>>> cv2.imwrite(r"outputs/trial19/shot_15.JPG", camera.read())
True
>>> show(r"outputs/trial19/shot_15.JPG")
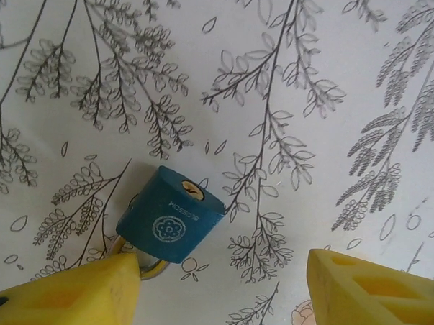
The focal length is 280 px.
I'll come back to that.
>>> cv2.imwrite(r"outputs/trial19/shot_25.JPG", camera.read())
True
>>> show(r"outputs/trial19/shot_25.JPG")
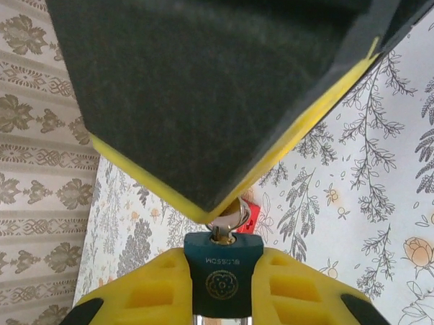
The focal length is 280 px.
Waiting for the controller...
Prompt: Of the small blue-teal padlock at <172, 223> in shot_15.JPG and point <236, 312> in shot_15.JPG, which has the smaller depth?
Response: The small blue-teal padlock at <172, 223> in shot_15.JPG, I think.

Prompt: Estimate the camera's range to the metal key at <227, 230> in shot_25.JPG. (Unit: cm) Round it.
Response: Looks like 8cm.

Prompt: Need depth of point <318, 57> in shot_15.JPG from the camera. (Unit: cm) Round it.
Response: Roughly 9cm.

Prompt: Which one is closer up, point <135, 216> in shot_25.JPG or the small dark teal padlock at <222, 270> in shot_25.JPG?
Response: That would be the small dark teal padlock at <222, 270> in shot_25.JPG.

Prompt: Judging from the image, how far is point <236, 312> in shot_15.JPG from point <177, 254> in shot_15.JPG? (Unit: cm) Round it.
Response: My estimate is 4cm.

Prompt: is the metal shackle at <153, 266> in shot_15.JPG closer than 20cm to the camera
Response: yes

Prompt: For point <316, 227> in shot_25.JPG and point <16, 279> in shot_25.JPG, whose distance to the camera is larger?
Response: Point <16, 279> in shot_25.JPG, I'd say.

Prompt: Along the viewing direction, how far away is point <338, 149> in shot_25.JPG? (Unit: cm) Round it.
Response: I'd say 24cm.

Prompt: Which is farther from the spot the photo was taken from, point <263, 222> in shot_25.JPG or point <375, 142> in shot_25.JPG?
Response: Point <263, 222> in shot_25.JPG is the farther one.

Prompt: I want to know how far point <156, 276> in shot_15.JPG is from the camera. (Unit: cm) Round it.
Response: Maybe 10cm.

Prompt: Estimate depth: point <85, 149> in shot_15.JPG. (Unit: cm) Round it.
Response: I'd estimate 9cm.

